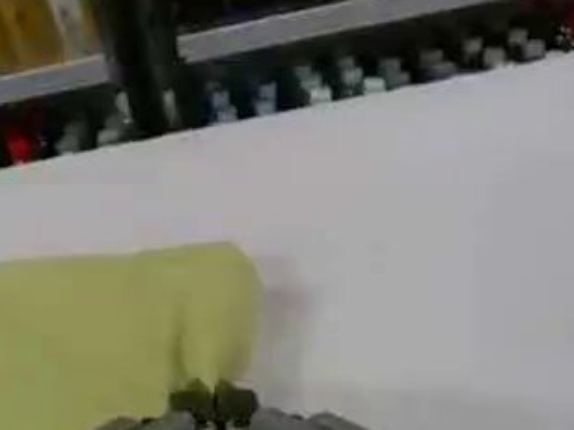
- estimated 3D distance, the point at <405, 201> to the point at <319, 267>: 3 in.
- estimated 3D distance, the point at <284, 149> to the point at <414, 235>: 5 in.
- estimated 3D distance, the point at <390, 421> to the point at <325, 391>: 1 in.
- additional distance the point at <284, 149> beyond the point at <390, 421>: 7 in.
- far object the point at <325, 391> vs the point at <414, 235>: The point at <414, 235>.
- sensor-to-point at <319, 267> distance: 11 in.
